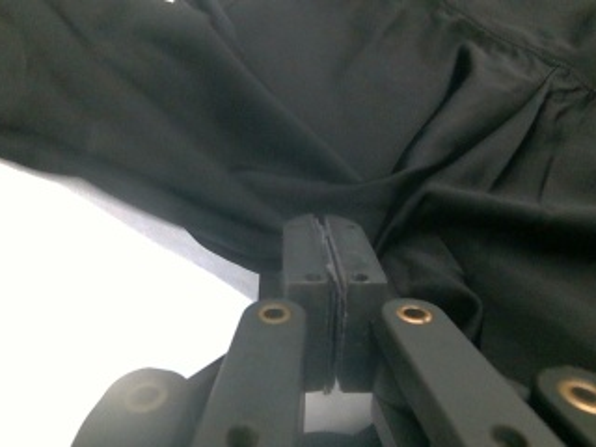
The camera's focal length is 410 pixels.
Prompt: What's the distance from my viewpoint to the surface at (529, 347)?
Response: About 11.0cm.

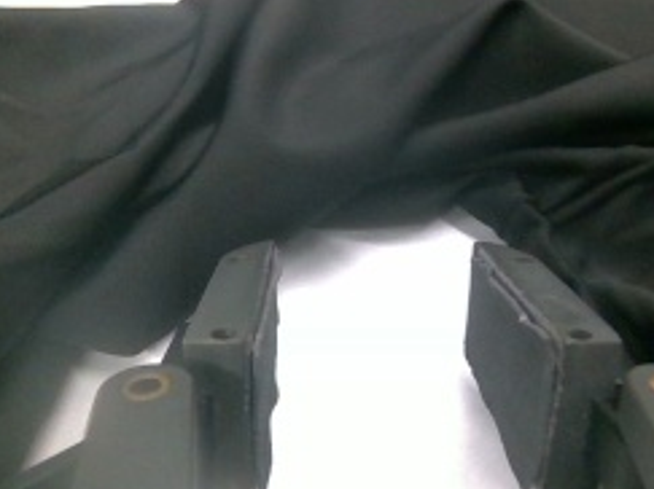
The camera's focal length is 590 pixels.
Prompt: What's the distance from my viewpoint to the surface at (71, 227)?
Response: About 12.4cm.

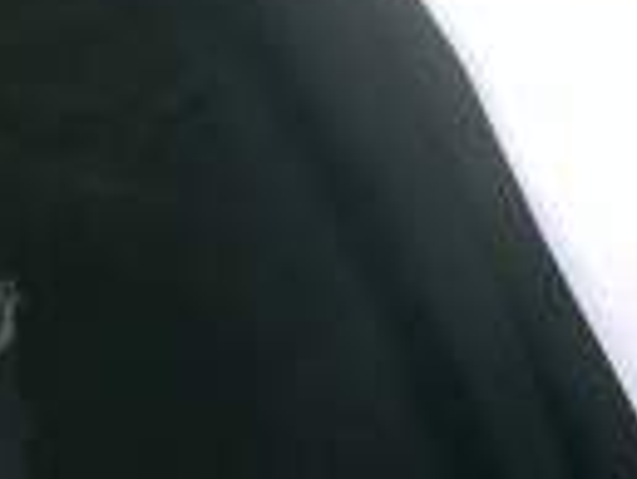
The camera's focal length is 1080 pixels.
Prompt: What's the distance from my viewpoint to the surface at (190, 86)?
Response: About 17.8cm.

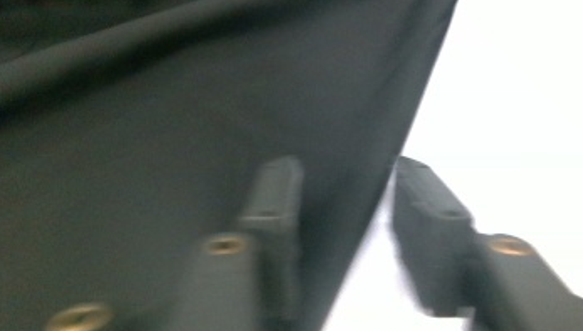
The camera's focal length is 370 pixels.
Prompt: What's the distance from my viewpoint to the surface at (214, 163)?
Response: About 13.6cm.

